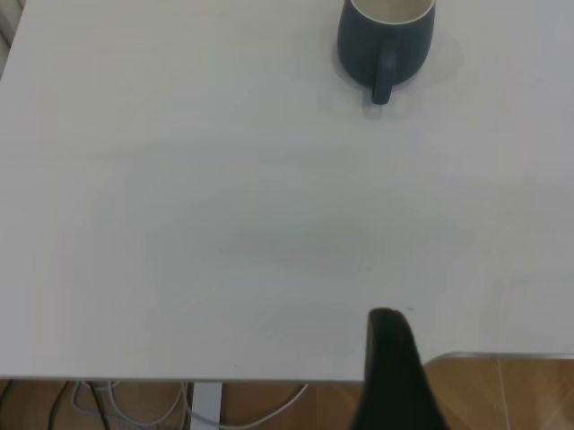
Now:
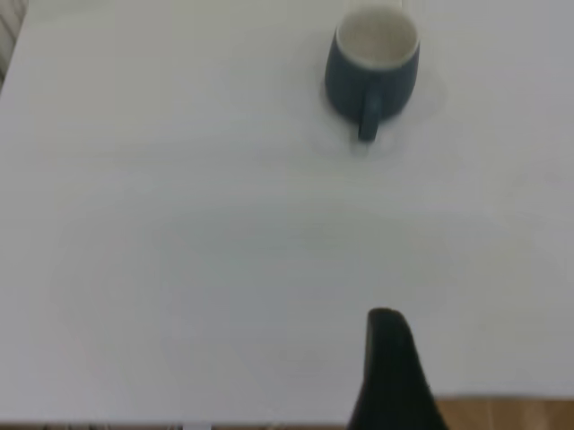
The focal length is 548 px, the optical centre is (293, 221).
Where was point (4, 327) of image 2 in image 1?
[12, 287]
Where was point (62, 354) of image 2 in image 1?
[71, 313]
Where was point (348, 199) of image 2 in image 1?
[361, 161]
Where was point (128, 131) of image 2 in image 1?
[138, 94]
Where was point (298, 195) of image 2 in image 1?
[309, 158]
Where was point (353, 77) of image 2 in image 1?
[367, 34]
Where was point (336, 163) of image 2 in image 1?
[349, 125]
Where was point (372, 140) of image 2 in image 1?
[386, 103]
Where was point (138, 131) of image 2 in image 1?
[148, 94]
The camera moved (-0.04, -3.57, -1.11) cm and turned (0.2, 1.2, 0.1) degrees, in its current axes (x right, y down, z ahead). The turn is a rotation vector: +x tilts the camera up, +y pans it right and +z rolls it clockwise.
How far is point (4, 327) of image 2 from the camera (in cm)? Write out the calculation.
Same point in image 1: (12, 287)
Lens distortion: small
With the camera's turn undone = (12, 287) rotated by (-0.2, -1.2, -0.1) degrees = (-3, 290)
Parallax in y = 290 − 327 = -37 px
Pixels from centre = 290 − 221 = 69 px
Depth = (focal length × move down − pixels from centre × move ahead) / parallax = (548 × (-3.57) − 69 × (-1.11)) / (-37) = (-1956.36 − (-76.59)) / (-37) = -1879.77 / (-37) = 50.8 cm
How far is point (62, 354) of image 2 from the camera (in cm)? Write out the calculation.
Same point in image 1: (71, 313)
Lens distortion: small
With the camera's turn undone = (71, 313) rotated by (-0.2, -1.2, -0.1) degrees = (58, 316)
Parallax in y = 316 − 354 = -38 px
Pixels from centre = 316 − 221 = 95 px
Depth = (focal length × move down − pixels from centre × move ahead) / parallax = (548 × (-3.57) − 95 × (-1.11)) / (-38) = (-1956.36 − (-105.45)) / (-38) = -1850.91 / (-38) = 48.7 cm
